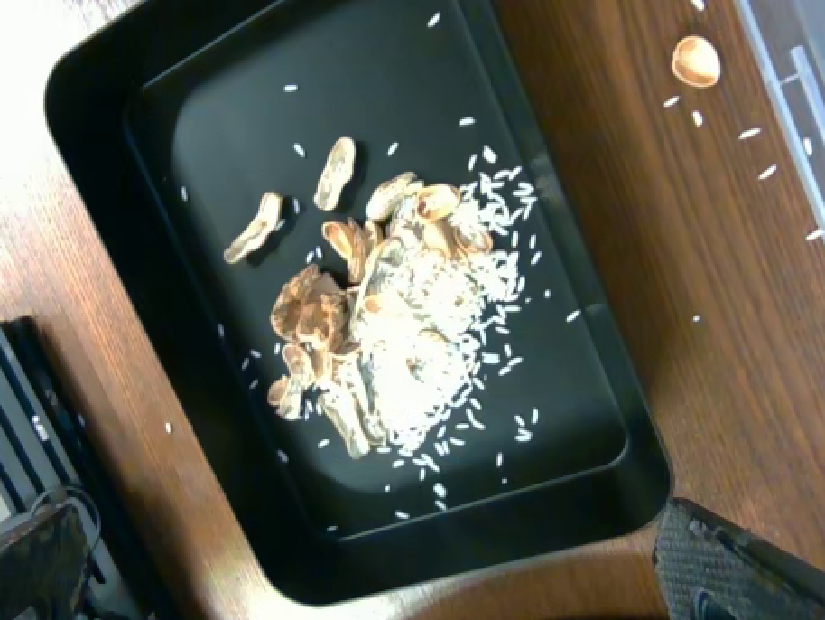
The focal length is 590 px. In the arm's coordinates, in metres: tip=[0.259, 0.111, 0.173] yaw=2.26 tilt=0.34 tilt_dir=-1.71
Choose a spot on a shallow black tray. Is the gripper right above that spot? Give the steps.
Shallow black tray: pixel (172, 114)
Where the gripper would land: (466, 325)
Error right in the image ≈ -0.143 m
Error up in the image ≈ 0.093 m
Image right, in the arm's axes = (cos(yaw), sin(yaw)) = (cos(2.26), sin(2.26)) = (-0.636, 0.772)
Image up, in the arm's axes = (-sin(yaw), cos(yaw)) = (-0.772, -0.636)
Move = error right × image right + error up × image up = -0.143 × (-0.636, 0.772) + 0.093 × (-0.772, -0.636) = (0.019, -0.170) m
New position = tip + move = (0.259, 0.111) + (0.019, -0.170) = (0.278, -0.059) m
Distance to move = √(0.019² + (-0.170)²) = 0.171 m
Lined up (within 0.02 m)? 0.171 ≥ 0.02, so no
